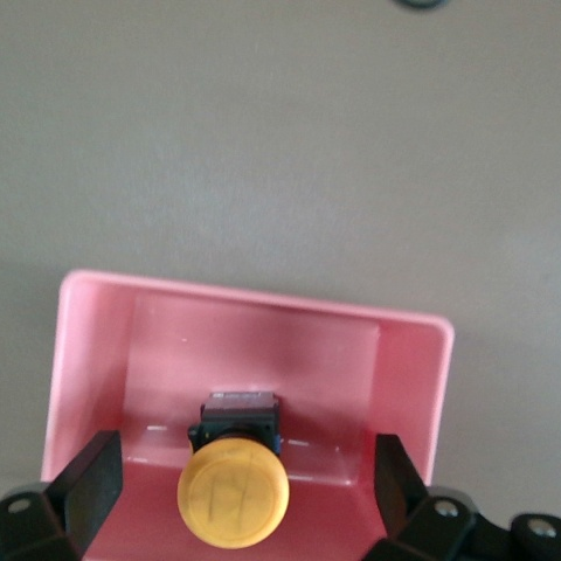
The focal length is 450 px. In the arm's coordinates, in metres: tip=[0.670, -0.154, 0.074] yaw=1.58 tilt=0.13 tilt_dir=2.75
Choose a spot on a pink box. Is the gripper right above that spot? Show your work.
Pink box: at (407, 373)
Where the gripper would land: (252, 446)
Gap right in the picture ≈ 0.071 m
Gap up in the picture ≈ 0.017 m
Picture right, in the arm's axes = (cos(yaw), sin(yaw)) = (cos(1.58), sin(1.58)) = (-0.009, 1.000)
Picture up, in the arm's axes = (-sin(yaw), cos(yaw)) = (-1.000, -0.009)
Move = gap right · picture right + gap up · picture up = 0.071 · (-0.009, 1.000) + 0.017 · (-1.000, -0.009) = (-0.018, 0.071) m
New position = tip + move = (0.670, -0.154) + (-0.018, 0.071) = (0.652, -0.083) m
Length of the move = √((-0.018)² + 0.071²) = 0.073 m
Lined up (within 0.02 m)? 0.073 ≥ 0.02, so no
